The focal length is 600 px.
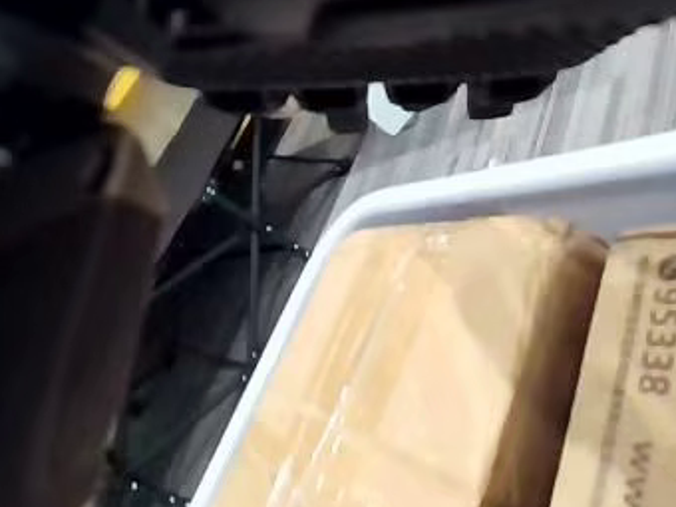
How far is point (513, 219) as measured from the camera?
9.10 inches

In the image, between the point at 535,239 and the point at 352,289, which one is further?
the point at 352,289

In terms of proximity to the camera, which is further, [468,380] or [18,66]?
[468,380]

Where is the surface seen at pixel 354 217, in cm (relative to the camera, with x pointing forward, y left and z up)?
(35.4, -1.0, 2.1)

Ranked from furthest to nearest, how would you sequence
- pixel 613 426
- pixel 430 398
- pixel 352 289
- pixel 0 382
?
pixel 352 289, pixel 430 398, pixel 613 426, pixel 0 382

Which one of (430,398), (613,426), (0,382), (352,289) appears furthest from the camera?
(352,289)

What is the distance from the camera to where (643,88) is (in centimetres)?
103.2

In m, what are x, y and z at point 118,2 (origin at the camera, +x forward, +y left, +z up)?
(0.054, 0.020, 0.023)

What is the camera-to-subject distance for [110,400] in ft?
0.23

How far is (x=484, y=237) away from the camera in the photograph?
23.8cm

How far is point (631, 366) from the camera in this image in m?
0.18

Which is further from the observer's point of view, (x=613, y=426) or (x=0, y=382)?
(x=613, y=426)

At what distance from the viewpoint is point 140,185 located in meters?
0.07

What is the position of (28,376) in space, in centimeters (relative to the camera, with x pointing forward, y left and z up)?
(5.6, 2.9, -1.2)

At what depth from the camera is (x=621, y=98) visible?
1059mm

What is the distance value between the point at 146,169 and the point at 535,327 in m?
0.17

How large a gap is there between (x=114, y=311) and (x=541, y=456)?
0.17 meters

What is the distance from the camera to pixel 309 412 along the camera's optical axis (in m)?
0.28

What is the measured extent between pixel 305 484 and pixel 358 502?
0.04 m

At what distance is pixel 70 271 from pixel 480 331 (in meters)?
0.18

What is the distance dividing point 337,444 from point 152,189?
208mm

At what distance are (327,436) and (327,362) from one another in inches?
1.34

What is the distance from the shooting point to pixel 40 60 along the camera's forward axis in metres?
0.06
